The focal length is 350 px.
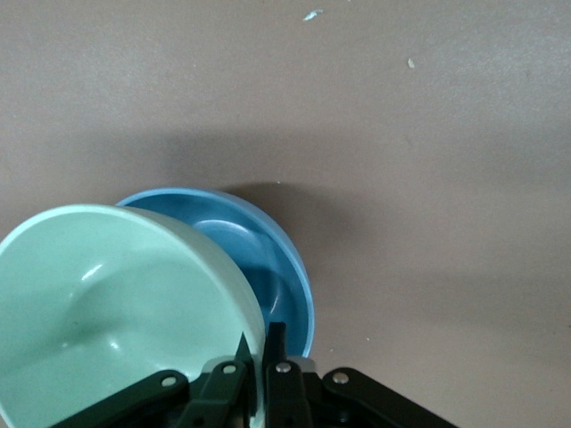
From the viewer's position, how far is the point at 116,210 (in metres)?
0.134

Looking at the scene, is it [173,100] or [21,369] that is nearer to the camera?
[21,369]

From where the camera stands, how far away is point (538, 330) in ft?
0.675

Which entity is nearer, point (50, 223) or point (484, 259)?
point (50, 223)

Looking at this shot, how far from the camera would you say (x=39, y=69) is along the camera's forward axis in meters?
0.216

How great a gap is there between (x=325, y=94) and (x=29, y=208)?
8.83 inches

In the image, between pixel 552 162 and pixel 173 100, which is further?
pixel 173 100

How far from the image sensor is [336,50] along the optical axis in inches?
7.18

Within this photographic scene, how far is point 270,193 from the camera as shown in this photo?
0.212 metres

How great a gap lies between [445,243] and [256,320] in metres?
0.125

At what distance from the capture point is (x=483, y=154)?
18.4 cm

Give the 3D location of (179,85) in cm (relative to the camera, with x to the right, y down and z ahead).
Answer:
(-6.4, -7.7, 20.3)

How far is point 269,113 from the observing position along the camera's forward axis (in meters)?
0.198

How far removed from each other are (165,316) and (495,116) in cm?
20.6

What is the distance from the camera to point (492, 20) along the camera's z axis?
0.166m

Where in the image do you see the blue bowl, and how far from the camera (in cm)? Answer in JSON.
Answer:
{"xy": [268, 259], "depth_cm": 21.0}

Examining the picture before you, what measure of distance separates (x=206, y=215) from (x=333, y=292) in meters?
0.094

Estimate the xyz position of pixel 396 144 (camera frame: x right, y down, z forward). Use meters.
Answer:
(0.060, -0.039, 0.190)
